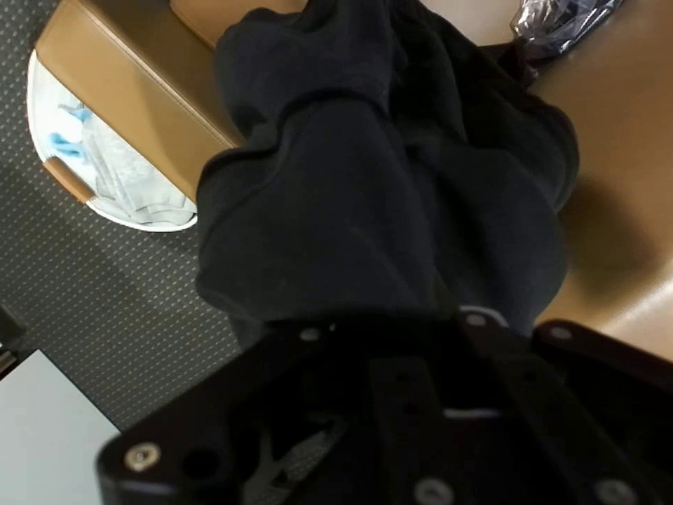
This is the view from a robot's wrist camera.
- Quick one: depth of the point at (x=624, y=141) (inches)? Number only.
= 22.0
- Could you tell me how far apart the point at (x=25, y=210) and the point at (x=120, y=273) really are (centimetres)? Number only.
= 30.9
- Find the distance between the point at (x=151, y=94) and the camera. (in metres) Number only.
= 0.614
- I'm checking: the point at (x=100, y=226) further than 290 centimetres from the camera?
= No.
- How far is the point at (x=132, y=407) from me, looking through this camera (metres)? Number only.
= 1.670
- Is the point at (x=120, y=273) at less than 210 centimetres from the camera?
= Yes.
